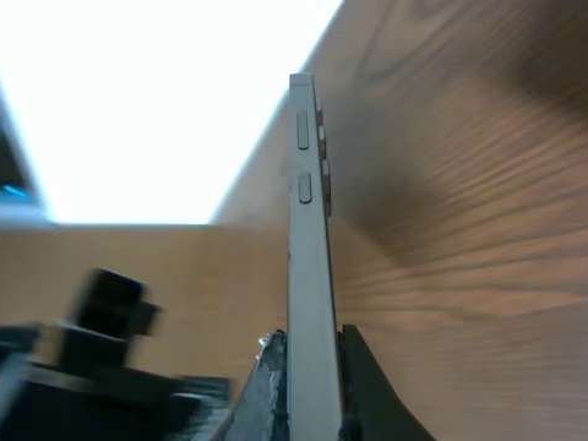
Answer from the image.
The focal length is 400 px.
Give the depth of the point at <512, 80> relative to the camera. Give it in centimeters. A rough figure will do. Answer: Approximately 24 cm.
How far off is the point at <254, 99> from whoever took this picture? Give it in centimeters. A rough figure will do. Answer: Approximately 55 cm.
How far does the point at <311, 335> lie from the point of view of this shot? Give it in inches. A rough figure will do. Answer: Approximately 3 in.
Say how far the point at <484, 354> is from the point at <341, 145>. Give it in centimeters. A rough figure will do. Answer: Approximately 25 cm.
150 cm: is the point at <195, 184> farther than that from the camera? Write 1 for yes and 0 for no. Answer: 0
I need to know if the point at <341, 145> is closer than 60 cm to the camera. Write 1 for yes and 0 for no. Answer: 1
